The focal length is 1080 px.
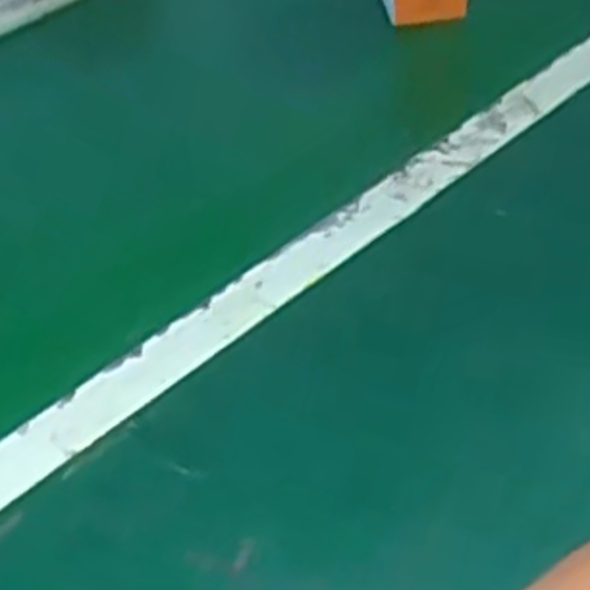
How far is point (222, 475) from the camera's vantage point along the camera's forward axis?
587 mm

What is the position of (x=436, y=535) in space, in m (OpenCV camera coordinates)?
(0.077, 0.130, 0.582)

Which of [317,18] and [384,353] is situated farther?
[317,18]

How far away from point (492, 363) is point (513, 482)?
3.16 inches

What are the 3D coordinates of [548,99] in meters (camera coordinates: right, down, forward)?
(0.195, -0.150, 0.822)

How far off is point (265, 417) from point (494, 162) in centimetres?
28.4

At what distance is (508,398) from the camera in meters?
0.635

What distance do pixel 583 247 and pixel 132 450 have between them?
12.46 inches

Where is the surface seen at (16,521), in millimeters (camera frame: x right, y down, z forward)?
(-147, 120, 576)

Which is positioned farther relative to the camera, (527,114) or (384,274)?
(527,114)

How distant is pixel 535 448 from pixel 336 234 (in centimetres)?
20.6

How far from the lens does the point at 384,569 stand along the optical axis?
0.569m

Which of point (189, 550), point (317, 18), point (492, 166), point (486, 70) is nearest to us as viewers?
point (189, 550)

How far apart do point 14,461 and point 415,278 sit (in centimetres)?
26.9

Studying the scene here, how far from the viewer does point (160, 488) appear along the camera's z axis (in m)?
0.589

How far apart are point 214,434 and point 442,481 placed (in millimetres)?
129

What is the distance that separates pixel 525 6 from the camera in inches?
46.38

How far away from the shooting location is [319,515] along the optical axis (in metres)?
0.579

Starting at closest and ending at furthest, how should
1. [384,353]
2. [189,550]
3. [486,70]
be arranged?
[189,550]
[384,353]
[486,70]

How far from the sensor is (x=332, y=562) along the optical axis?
56.8 cm

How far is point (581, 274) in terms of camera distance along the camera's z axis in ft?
2.247

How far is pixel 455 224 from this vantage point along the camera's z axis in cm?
72.5

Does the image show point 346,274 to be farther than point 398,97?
No
